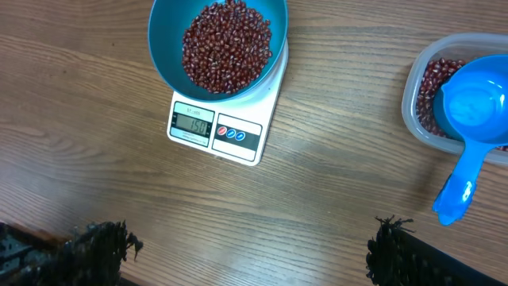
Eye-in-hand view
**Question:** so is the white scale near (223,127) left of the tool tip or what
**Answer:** Yes

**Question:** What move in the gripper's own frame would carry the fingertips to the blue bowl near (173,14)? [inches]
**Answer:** 4.0 in to the left, 3.3 in up, 11.6 in forward

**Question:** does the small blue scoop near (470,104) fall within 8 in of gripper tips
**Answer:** No

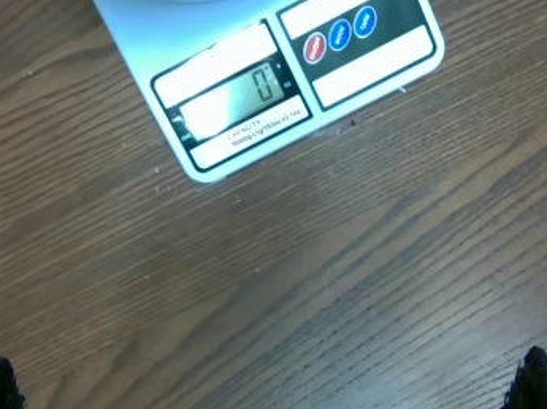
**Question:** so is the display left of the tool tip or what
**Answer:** Yes

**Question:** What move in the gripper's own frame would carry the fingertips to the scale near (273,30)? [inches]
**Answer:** 0.0 in to the right, 1.4 in up, 8.0 in forward

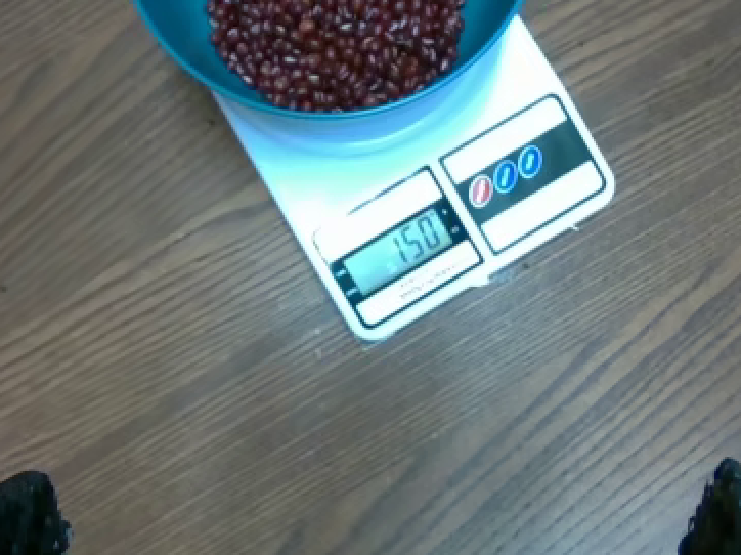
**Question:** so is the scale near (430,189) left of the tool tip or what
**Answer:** No

